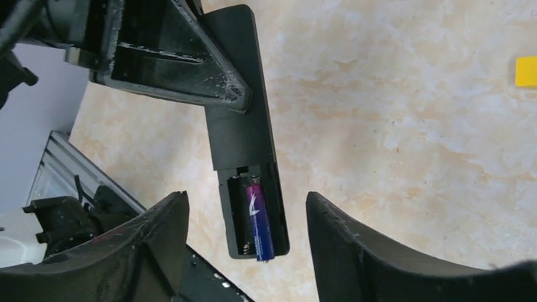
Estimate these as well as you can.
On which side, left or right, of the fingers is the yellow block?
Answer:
Right.
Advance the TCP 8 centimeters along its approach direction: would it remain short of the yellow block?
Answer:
Yes.
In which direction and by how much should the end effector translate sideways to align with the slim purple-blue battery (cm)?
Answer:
Right 0.7 centimeters.
